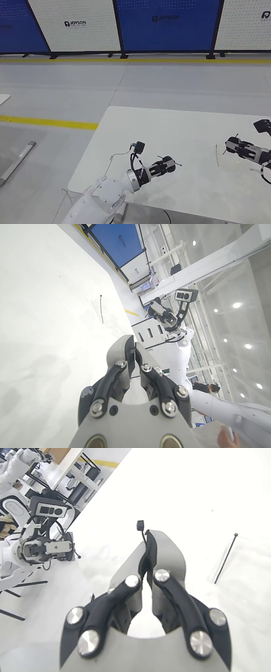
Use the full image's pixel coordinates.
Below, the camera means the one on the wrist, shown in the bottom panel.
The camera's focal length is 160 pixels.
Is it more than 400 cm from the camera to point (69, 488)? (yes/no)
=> No.
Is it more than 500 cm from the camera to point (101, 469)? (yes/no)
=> No.
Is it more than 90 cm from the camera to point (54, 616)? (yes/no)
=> Yes.
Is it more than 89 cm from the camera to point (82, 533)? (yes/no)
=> No.
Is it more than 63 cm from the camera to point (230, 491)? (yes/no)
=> No.
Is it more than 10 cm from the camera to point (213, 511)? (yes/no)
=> Yes.
